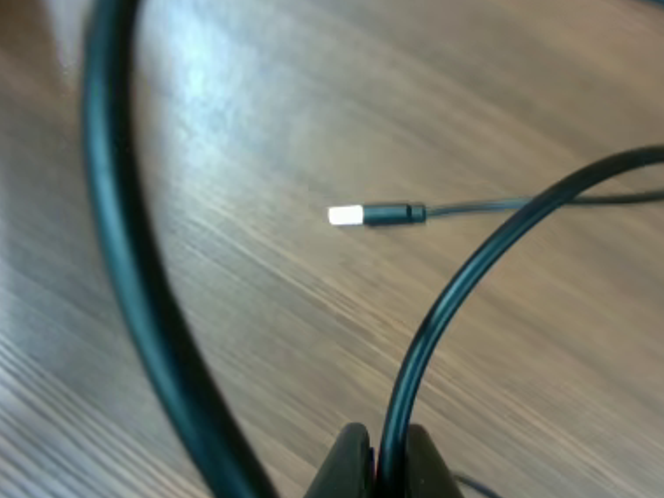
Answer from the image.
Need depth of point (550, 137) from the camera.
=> Approximately 32.5cm
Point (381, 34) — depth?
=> Approximately 34.2cm
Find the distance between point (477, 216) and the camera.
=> Approximately 32.5cm
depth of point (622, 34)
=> Approximately 32.6cm
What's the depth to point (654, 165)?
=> Approximately 31.6cm
